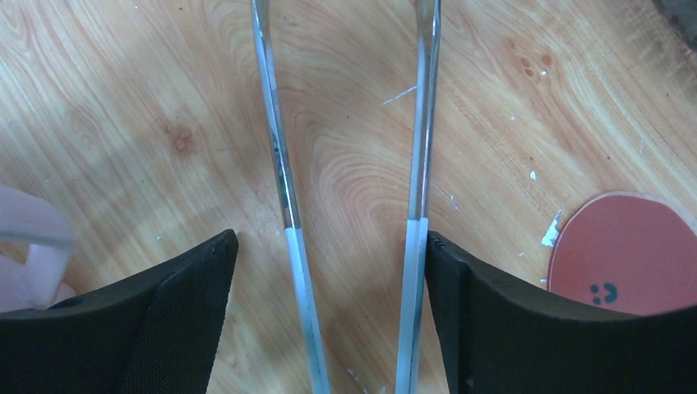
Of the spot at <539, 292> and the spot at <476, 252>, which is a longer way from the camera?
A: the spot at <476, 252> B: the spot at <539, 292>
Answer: A
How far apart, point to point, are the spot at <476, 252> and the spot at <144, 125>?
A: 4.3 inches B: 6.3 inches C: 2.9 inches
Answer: B
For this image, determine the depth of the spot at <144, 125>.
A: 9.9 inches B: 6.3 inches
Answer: B
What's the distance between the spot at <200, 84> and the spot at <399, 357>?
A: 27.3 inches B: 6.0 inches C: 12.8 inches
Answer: B
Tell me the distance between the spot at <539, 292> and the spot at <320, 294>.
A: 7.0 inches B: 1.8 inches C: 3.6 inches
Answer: C
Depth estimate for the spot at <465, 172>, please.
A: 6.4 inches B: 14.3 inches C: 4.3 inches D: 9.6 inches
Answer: A
